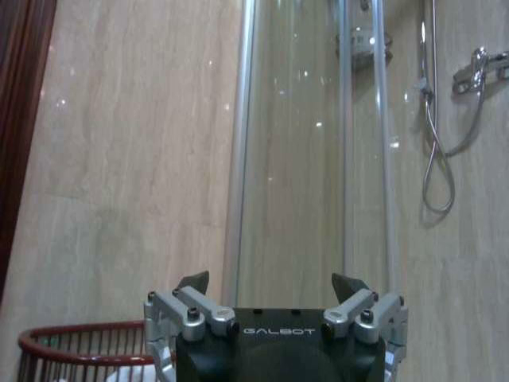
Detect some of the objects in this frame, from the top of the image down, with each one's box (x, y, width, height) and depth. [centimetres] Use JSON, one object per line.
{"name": "dark wooden door frame", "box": [0, 0, 56, 301], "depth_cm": 53.3}
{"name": "silver shower hose", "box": [422, 0, 64, 215], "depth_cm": 124.4}
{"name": "glass shower door", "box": [238, 0, 105, 307], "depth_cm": 67.6}
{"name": "red laundry basket", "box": [18, 321, 139, 61], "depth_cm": 39.0}

